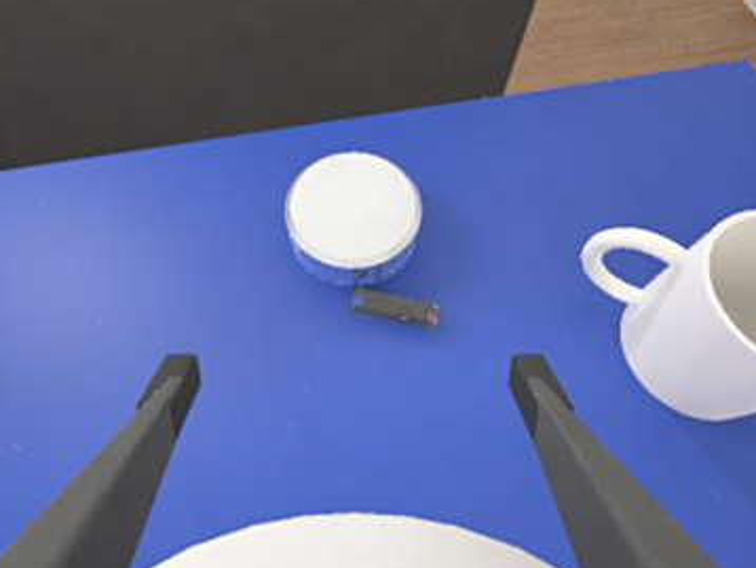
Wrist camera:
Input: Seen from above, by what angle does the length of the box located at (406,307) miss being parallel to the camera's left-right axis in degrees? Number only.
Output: 12
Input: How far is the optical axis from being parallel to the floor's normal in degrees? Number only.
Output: 24
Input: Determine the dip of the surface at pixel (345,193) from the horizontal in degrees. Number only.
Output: 0
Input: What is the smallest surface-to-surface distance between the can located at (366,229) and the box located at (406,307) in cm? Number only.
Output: 0.4
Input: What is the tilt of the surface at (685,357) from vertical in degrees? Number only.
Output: 1
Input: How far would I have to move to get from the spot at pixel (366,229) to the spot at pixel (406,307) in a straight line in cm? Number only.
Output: 5.2
